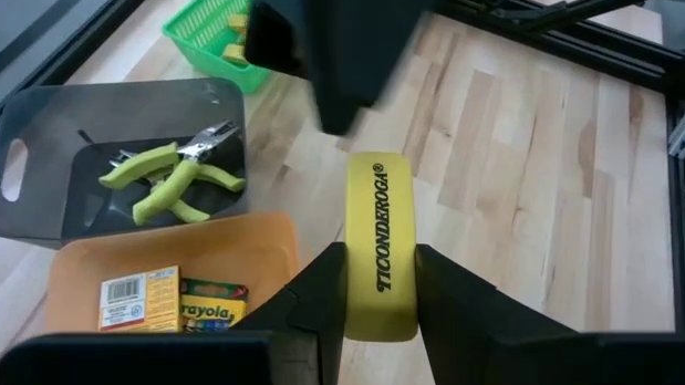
Q1. Compute the depth difference, the surface at (280, 183) minus the surface at (123, 240). Give it in m.
A1. About 0.092 metres.

Q2. Camera distance of the surface at (148, 189) (m)?
A2. About 0.355 metres.

Q3. Which has the larger distance to the camera, the surface at (174, 210) or the surface at (434, 311)?
A3. The surface at (174, 210).

Q4. Along the viewing direction, how far away is the surface at (398, 185) (m)?
A4. About 0.108 metres.

